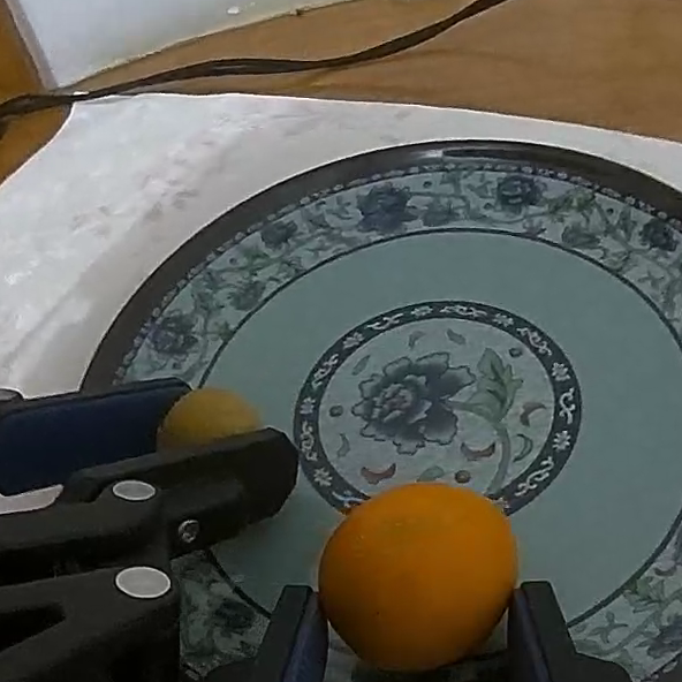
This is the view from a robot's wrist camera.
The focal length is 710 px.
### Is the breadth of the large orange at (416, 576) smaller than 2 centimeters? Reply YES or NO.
NO

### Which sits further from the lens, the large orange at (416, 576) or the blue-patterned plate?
Looks like the blue-patterned plate.

